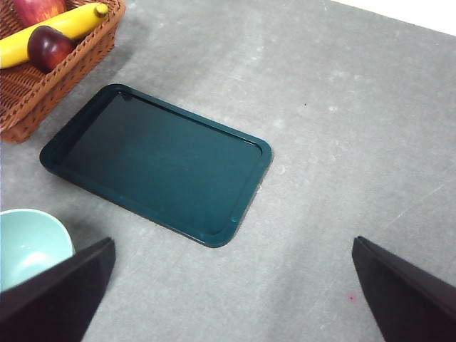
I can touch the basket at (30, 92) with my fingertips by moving 24 centimetres left, 2 centimetres up and 29 centimetres forward.
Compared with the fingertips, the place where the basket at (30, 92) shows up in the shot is higher.
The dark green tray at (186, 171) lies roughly 29 centimetres from the fingertips.
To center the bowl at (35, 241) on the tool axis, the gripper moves 21 centimetres left and 13 centimetres down.
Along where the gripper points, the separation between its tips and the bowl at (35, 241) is 19 centimetres.
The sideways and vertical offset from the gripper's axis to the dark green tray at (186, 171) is 6 centimetres left and 8 centimetres down.
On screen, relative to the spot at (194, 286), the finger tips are higher.
